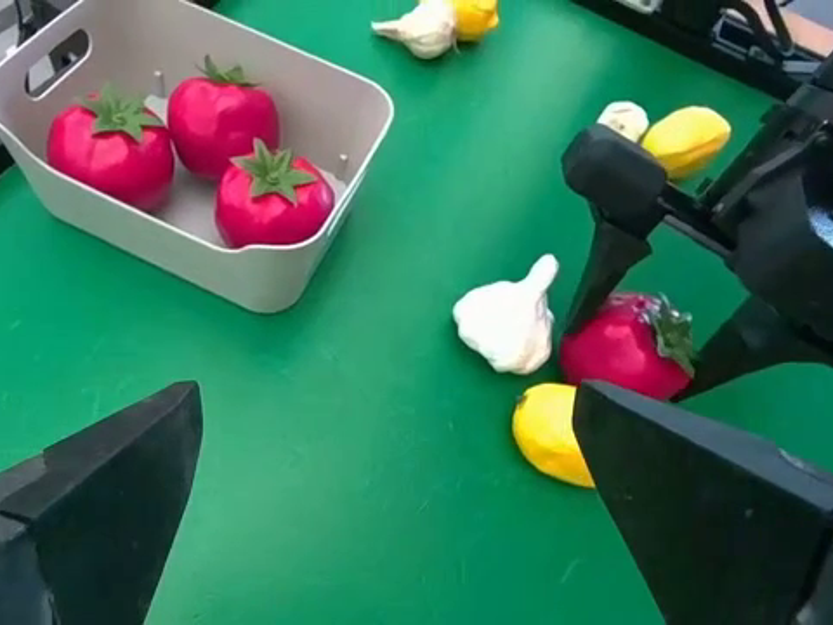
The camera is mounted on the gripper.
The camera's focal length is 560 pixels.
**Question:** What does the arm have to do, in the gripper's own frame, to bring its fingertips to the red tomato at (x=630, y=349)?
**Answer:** right by 14.6 centimetres, down by 6.2 centimetres, forward by 17.8 centimetres

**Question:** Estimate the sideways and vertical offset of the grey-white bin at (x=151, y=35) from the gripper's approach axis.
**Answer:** left by 13.1 centimetres, up by 10.4 centimetres

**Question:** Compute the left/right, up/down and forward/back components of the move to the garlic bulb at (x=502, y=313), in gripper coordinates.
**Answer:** right by 8.5 centimetres, down by 5.3 centimetres, forward by 21.1 centimetres

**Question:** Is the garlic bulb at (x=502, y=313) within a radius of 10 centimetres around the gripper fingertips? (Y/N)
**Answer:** N

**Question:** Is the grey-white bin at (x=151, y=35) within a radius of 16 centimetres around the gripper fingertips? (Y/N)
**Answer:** N

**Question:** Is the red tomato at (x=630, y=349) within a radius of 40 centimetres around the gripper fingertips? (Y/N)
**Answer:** Y

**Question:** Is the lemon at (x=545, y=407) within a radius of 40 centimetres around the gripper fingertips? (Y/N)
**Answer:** Y

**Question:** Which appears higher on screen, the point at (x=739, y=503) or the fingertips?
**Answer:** the fingertips

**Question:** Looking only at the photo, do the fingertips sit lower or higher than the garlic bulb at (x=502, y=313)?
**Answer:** lower

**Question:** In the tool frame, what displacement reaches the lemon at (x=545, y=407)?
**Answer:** right by 10.2 centimetres, down by 9.2 centimetres, forward by 17.1 centimetres

